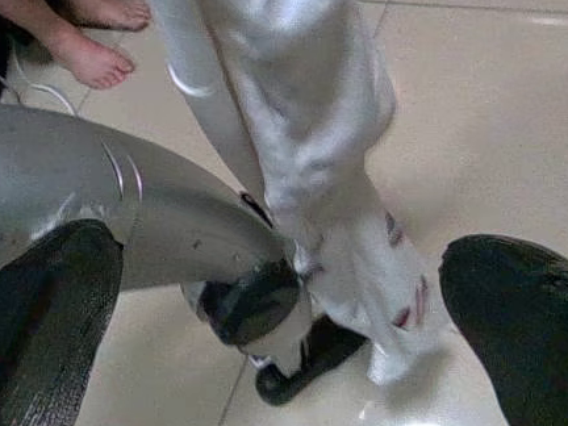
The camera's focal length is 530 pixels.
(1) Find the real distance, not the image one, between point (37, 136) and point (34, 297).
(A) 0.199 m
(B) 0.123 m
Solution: (A) 0.199 m
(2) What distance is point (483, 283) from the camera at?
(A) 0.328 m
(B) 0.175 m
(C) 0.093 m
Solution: (C) 0.093 m
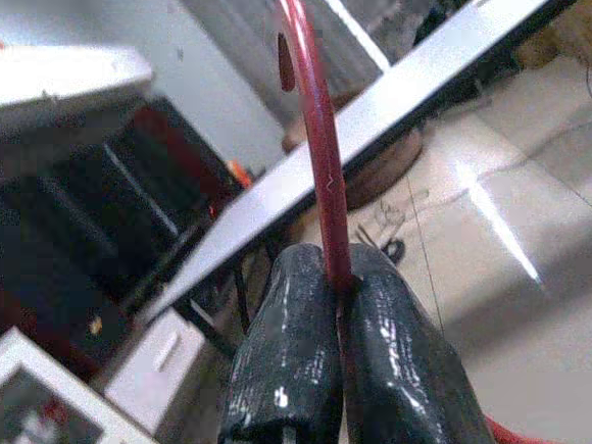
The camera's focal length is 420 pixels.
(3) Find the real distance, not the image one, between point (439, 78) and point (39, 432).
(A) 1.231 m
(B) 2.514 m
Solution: (A) 1.231 m
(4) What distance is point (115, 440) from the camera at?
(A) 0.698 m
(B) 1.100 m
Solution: (B) 1.100 m
